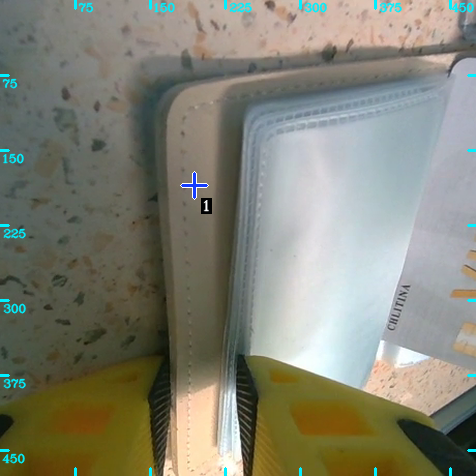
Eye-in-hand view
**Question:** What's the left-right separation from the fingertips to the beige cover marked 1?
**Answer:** Left by 0.2 cm

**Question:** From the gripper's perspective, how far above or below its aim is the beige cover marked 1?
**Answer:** Up by 4.8 cm

